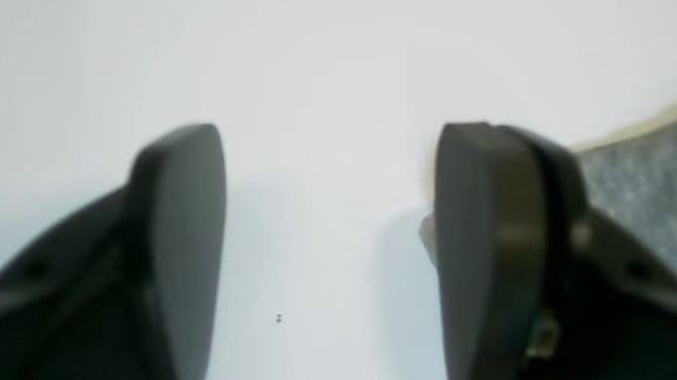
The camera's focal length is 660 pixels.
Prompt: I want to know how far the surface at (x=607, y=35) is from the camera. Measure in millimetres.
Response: About 169 mm.

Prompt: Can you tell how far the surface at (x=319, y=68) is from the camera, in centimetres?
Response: Close to 19.8 cm.

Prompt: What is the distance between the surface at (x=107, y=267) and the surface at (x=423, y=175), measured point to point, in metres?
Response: Estimated: 0.124 m.

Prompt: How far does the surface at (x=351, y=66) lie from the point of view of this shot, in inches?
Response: Somewhere near 7.6 in.

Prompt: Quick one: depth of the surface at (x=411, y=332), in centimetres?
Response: Roughly 20.6 cm from the viewpoint.

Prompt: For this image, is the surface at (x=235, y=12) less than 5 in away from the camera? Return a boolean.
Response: False

